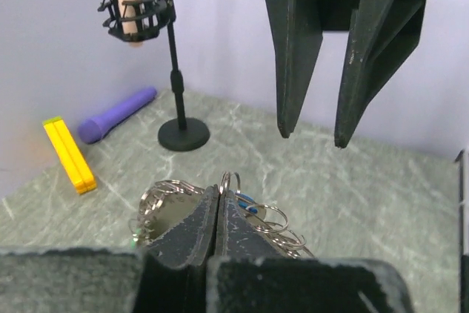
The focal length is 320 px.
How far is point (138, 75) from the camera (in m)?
0.77
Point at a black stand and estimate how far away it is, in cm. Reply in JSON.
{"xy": [184, 131], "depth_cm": 68.3}
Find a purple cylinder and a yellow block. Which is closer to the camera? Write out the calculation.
Purple cylinder: pixel (95, 127), depth ≈ 66.1 cm
Yellow block: pixel (70, 157), depth ≈ 55.3 cm
Comparison: 55.3 < 66.1
Closer to the camera: yellow block
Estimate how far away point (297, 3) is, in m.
0.15
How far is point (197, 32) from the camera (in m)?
0.78
